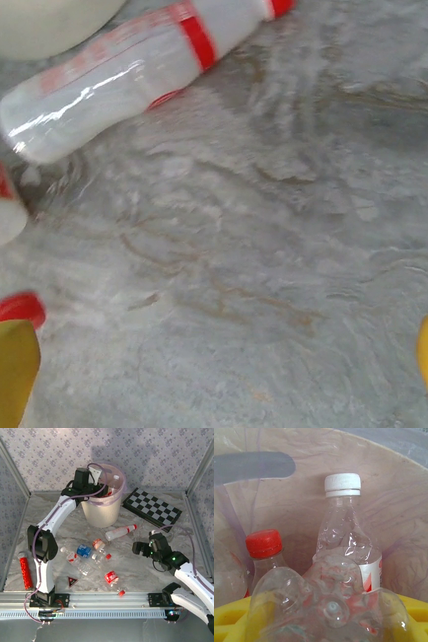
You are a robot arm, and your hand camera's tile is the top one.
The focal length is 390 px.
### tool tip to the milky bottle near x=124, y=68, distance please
My estimate: 19.0cm.

